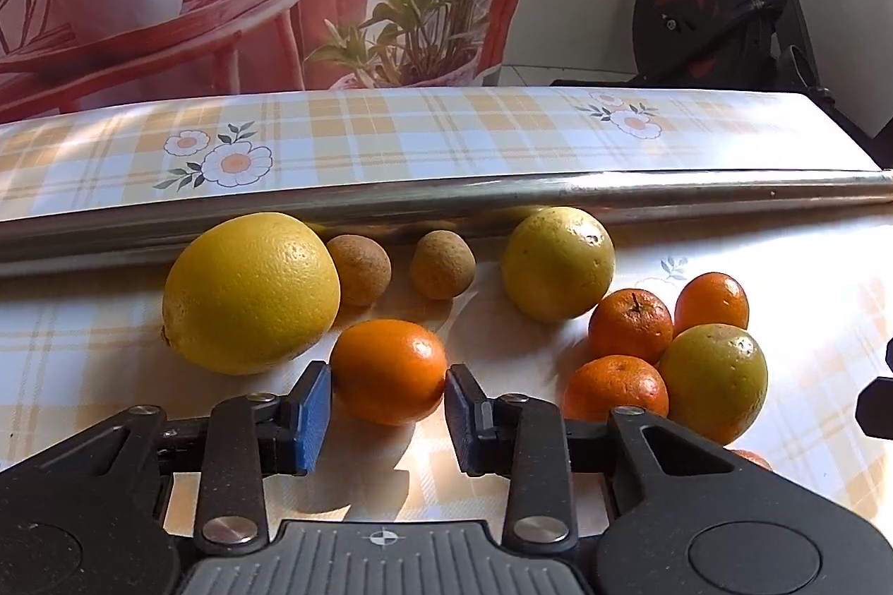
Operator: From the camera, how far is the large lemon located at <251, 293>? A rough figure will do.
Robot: About 16 cm.
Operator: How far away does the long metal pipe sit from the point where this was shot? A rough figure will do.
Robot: About 23 cm.
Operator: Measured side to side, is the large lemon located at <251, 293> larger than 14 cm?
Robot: Nope.
